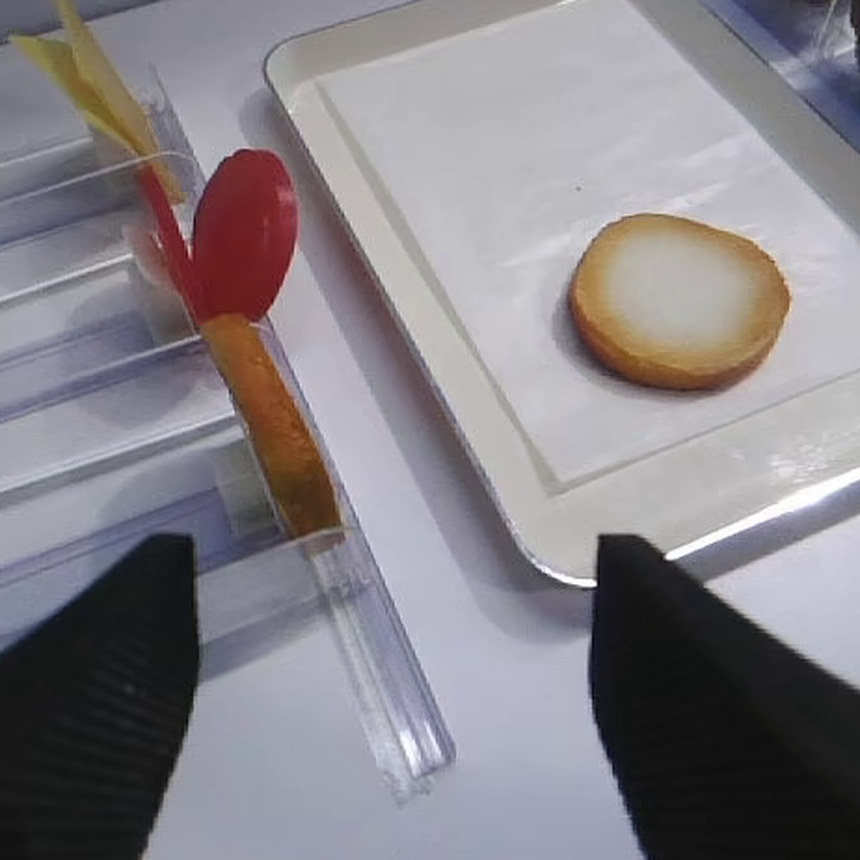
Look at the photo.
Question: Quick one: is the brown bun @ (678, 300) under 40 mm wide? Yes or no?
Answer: no

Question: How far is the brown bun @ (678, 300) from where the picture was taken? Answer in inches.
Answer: 16.8 in

